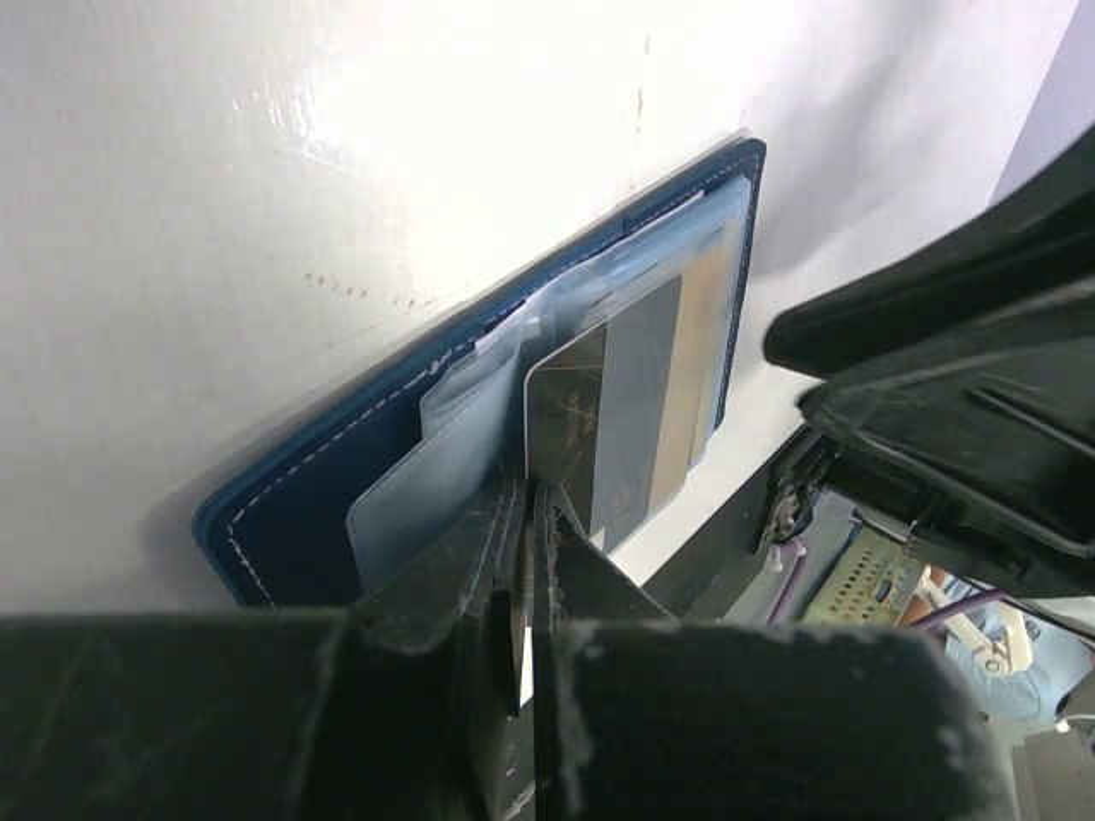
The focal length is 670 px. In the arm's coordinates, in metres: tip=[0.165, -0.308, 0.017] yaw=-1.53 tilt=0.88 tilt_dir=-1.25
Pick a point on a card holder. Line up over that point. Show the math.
Card holder: pixel (271, 534)
Going straight down, the gripper lands at: (500, 468)
Error right in the image ≈ -0.054 m
Error up in the image ≈ 0.026 m (measured in the arm's xy plane; from this camera angle, the point appears below the landing spot)
Image right, in the arm's axes = (cos(yaw), sin(yaw)) = (cos(-1.53), sin(-1.53)) = (0.041, -0.999)
Image up, in the arm's axes = (-sin(yaw), cos(yaw)) = (0.999, 0.041)
Move = error right × image right + error up × image up = -0.054 × (0.041, -0.999) + 0.026 × (0.999, 0.041) = (0.024, 0.055) m
Target = tip + move = (0.165, -0.308) + (0.024, 0.055) = (0.189, -0.253) m
Distance to move = √(0.024² + 0.055²) = 0.060 m
Already lined up (within 0.02 m)? 0.060 ≥ 0.02, so no
